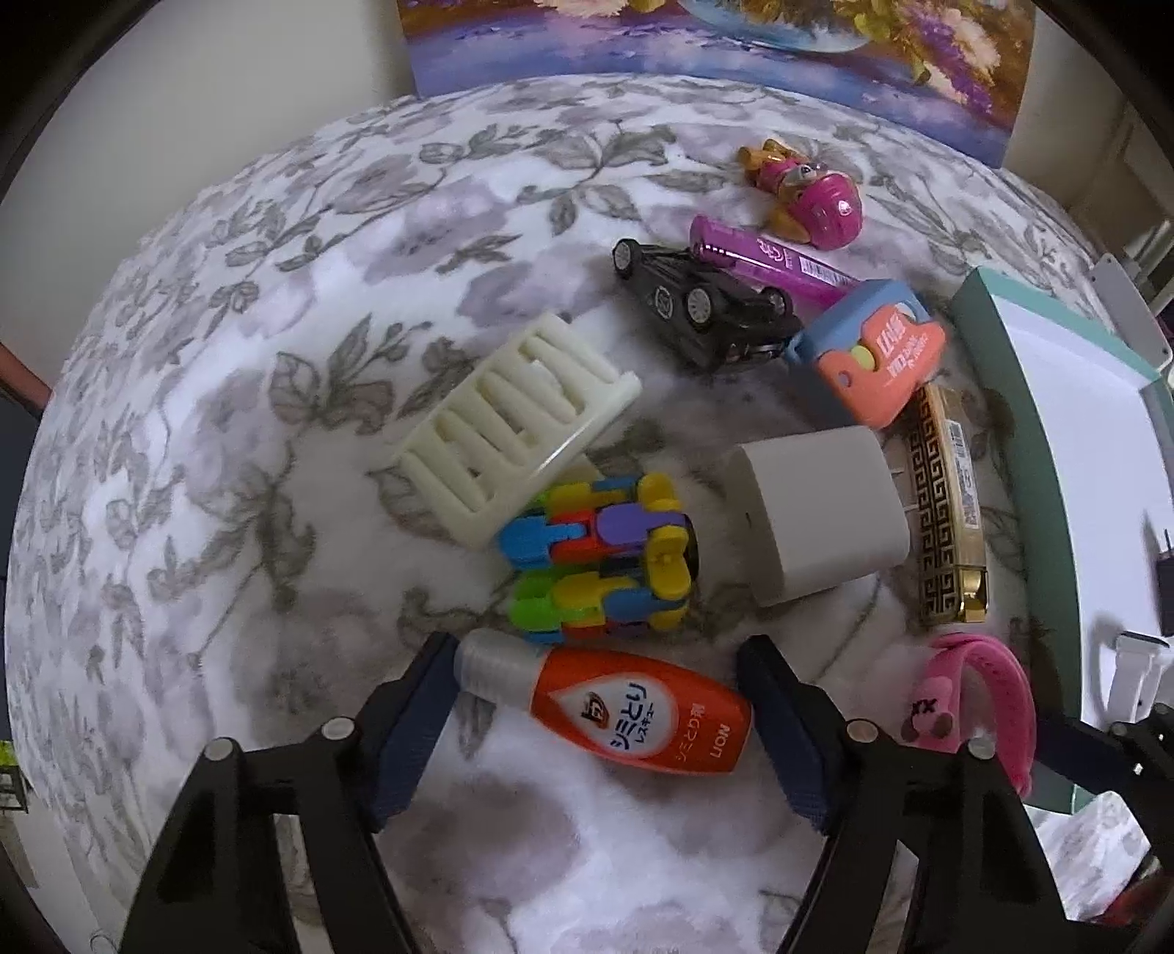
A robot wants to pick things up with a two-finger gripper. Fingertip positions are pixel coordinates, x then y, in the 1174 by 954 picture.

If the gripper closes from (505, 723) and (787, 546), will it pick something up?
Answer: No

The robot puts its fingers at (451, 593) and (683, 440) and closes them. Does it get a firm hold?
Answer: Yes

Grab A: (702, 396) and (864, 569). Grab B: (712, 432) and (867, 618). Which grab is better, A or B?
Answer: B

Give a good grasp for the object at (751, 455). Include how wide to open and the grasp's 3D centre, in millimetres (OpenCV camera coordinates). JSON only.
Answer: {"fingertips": [[784, 421], [825, 635]], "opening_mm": 64, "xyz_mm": [60, 2, 118]}

